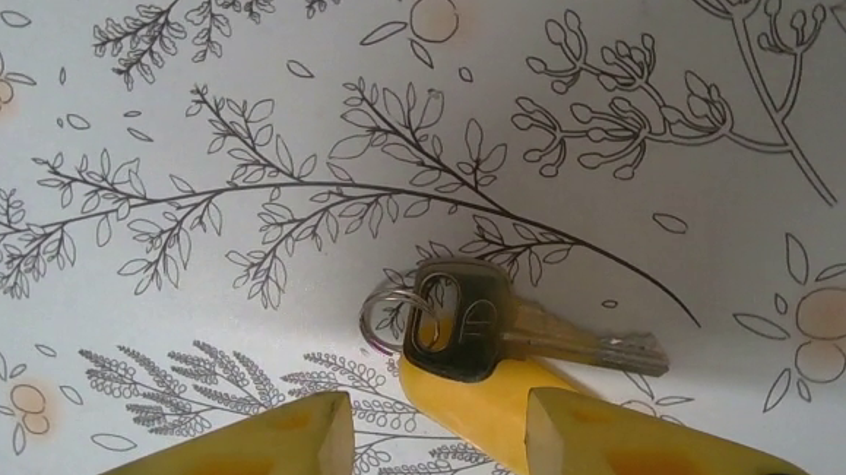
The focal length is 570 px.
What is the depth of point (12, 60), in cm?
11.8
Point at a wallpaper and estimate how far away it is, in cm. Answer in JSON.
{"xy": [271, 78], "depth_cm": 11.2}
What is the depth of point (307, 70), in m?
0.111
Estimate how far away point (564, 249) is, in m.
0.112
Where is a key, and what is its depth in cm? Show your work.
Position in the image: (494, 326)
Edge pixels: (413, 310), (666, 357)
Apparent size = sqrt((666 - 413)^2 + (357 - 310)^2) = 257 px
Real size ≈ 5.2 cm
Distance from the camera = focal length * real size / apparent size = 570 * 5.2 / 257 = 11.5 cm
